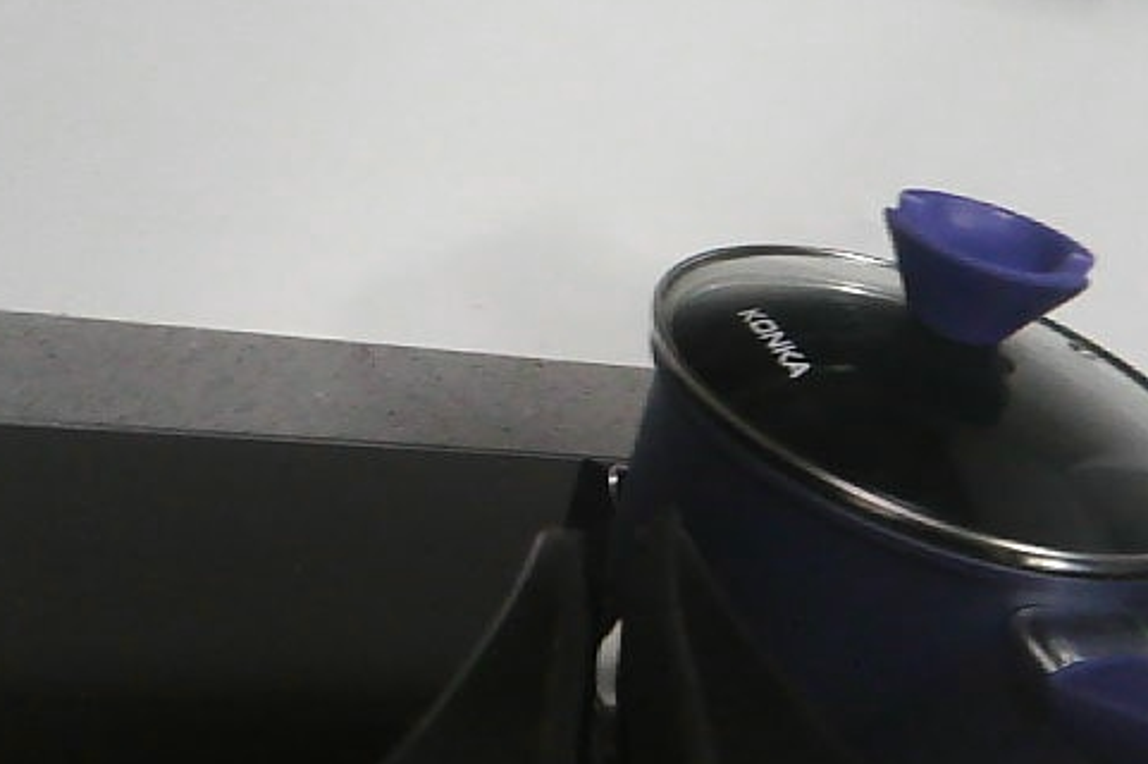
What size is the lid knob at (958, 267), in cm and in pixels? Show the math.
True size ≈ 4.4 cm
Opposite edges: (892, 245), (1062, 302)
Apparent size = √((1062 - 892)² + (302 - 245)²) = 179 px
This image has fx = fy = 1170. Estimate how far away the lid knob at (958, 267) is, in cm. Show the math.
Distance = focal length × true size / apparent size = 1170 × 4.4 / 179 = 28.8 cm
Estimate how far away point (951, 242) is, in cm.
33.2
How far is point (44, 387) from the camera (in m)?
0.499
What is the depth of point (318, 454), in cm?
49.6
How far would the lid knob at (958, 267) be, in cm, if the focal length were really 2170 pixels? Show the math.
Distance = focal length × true size / apparent size = 2170 × 4.4 / 179 = 53.3 cm
